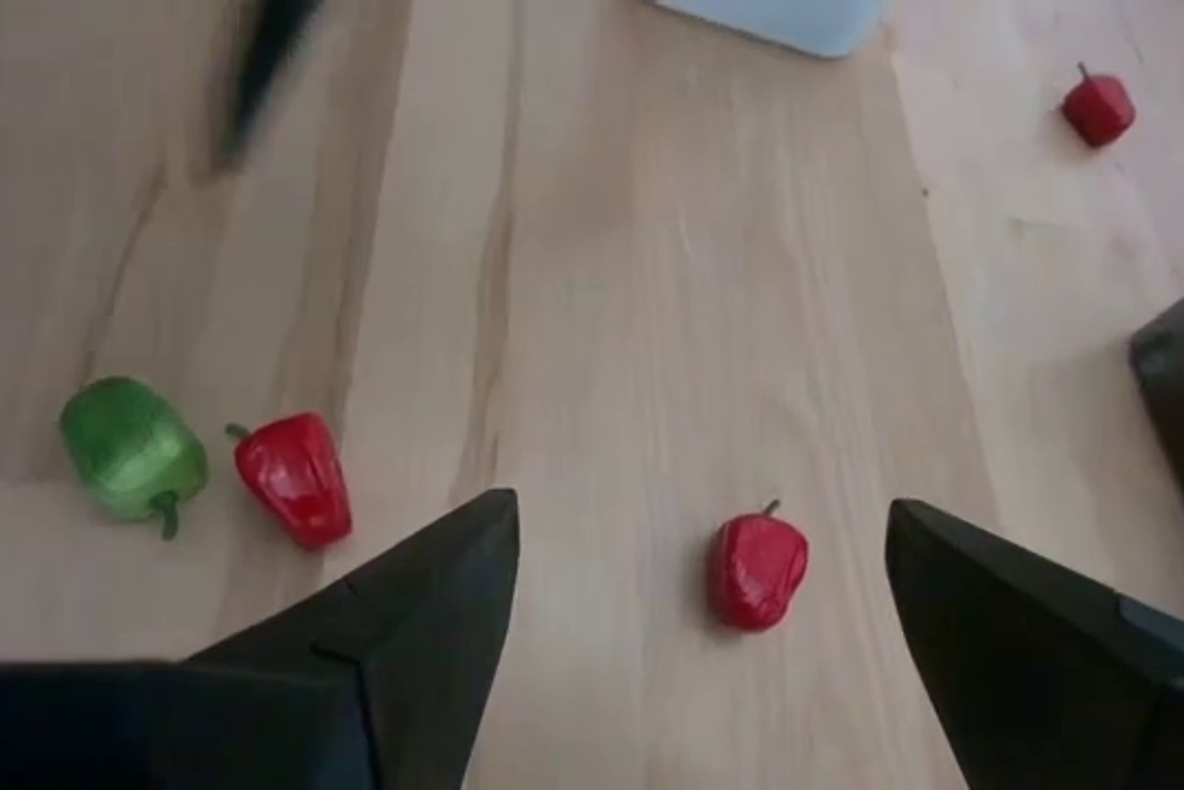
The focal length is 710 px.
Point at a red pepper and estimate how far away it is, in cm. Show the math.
Location: (286, 457)
Edges: (276, 422), (309, 547)
Size in pixels = sqrt((309 - 276)**2 + (547 - 422)**2) = 129 px
True size ~ 3.6 cm
Distance = focal length * true size / size in pixels = 710 * 3.6 / 129 = 19.8 cm
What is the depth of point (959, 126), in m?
0.362
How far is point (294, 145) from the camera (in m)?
0.256
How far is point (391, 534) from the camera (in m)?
0.211
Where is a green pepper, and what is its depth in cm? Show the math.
Location: (137, 450)
Edges: (76, 395), (181, 501)
Size in pixels = sqrt((181 - 76)**2 + (501 - 395)**2) = 149 px
True size ~ 3.8 cm
Distance = focal length * true size / size in pixels = 710 * 3.8 / 149 = 18.1 cm
